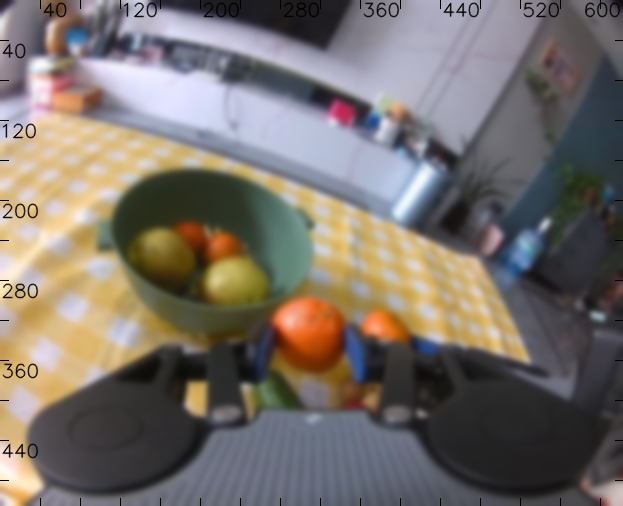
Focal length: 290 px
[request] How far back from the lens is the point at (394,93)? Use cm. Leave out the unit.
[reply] 160.5
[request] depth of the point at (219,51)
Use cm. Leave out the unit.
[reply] 139.9
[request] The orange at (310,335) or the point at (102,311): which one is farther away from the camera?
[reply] point at (102,311)
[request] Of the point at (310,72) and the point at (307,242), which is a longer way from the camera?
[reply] point at (310,72)
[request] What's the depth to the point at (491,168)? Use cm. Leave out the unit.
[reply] 188.7
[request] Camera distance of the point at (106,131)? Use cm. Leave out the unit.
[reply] 42.5
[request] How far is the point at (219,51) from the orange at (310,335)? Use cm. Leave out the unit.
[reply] 193.0
